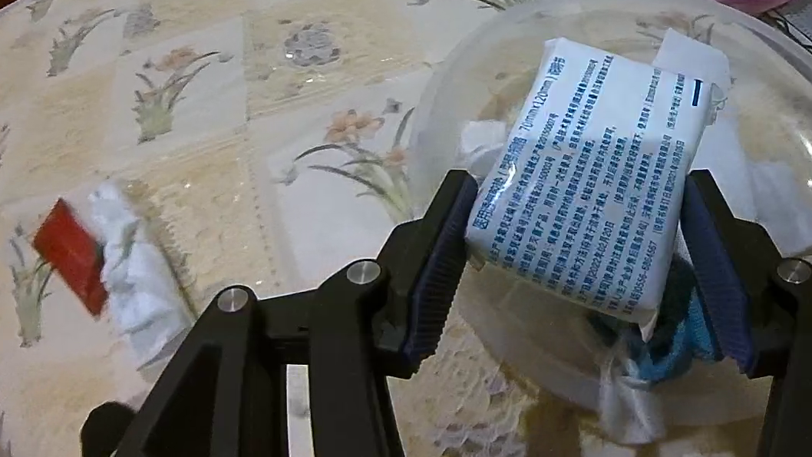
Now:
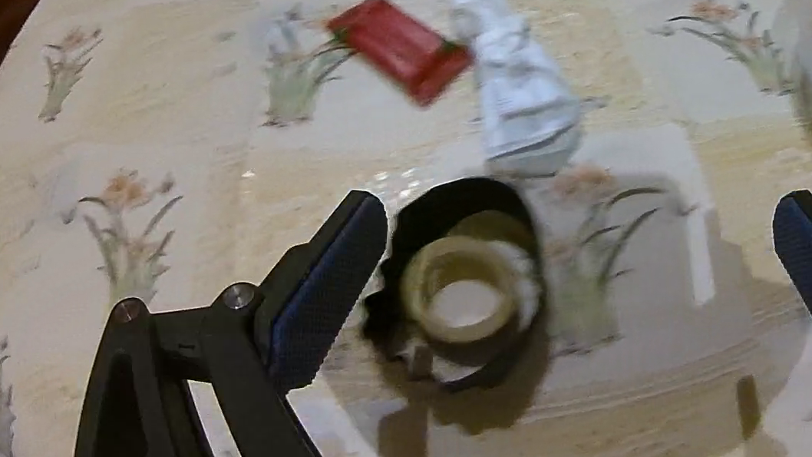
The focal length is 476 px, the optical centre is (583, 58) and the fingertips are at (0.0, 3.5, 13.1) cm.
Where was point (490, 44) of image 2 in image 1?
[109, 255]
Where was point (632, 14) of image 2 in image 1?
[258, 162]
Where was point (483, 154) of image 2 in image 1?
[138, 362]
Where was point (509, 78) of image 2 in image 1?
[118, 296]
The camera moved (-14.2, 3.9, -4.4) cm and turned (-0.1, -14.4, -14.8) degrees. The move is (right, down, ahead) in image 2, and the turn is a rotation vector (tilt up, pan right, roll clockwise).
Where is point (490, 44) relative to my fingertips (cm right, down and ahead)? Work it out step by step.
In image 1: (109, 255)
Lens distortion: too large to triangulate
Depth: about 20.2 cm
Right of the camera = (x - centre x) * depth / focal length = (490 - 583) * 20.2 / 476 = -3.9 cm
Down from the camera = (y - centre y) * depth / focal length = (44 - 58) * 20.2 / 476 = -0.6 cm
From the fingertips = (right, down, depth) - fingertips = (-3.9, -0.6, 20.2) - (0.0, 3.5, 13.1) = (-3.9, -4.1, 7.1) cm
Between the fingers? no
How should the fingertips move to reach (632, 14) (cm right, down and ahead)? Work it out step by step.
In image 1: (258, 162)
Lens distortion: too large to triangulate
Depth: about 26.5 cm
Right of the camera = (x - centre x) * depth / focal length = (632 - 583) * 26.5 / 476 = 2.7 cm
Down from the camera = (y - centre y) * depth / focal length = (14 - 58) * 26.5 / 476 = -2.4 cm
From the fingertips = (right, down, depth) - fingertips = (2.7, -2.4, 26.5) - (0.0, 3.5, 13.1) = (2.7, -5.9, 13.4) cm
Between the fingers? no
